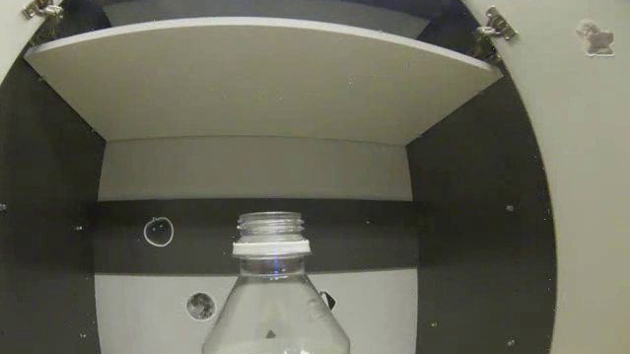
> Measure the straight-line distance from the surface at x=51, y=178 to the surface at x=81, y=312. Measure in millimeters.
198 millimeters.
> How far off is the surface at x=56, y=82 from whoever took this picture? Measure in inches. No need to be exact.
10 inches.
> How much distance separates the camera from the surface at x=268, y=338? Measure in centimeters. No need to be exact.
9 centimeters.
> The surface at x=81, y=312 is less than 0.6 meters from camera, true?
Yes.
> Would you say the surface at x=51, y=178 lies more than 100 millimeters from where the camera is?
Yes.
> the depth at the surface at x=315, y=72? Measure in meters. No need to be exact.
0.33 meters.
